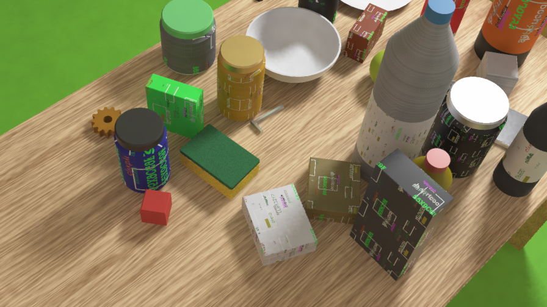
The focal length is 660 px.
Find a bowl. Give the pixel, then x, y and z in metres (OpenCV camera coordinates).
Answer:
(296, 43), at (0.038, -0.182, 1.090)

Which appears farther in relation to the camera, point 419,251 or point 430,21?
point 419,251

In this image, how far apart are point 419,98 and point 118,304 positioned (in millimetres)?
446

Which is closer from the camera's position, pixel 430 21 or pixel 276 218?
pixel 430 21

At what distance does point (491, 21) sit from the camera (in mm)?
1054

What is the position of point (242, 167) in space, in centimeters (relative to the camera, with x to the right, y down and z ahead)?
(-4.3, 1.9, 91.1)

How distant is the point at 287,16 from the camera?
1085 mm

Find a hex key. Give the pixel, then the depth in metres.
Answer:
(264, 117), 0.996 metres

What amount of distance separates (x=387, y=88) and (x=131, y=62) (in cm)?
44.5

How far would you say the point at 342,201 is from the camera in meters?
0.895

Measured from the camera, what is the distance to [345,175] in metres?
0.920

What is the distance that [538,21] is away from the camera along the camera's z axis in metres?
1.009

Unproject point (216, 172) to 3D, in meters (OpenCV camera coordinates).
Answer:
(-0.078, 0.025, 0.904)

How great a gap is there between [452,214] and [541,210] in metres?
0.836

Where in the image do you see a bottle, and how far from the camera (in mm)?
(408, 88), 772 mm

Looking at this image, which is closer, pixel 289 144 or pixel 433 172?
pixel 433 172

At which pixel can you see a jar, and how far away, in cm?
(468, 123), 86.6 cm

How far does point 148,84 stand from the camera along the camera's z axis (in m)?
0.907

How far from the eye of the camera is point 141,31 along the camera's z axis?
2.160 m

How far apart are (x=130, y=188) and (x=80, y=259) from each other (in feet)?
0.385

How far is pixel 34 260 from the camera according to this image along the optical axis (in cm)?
84.6
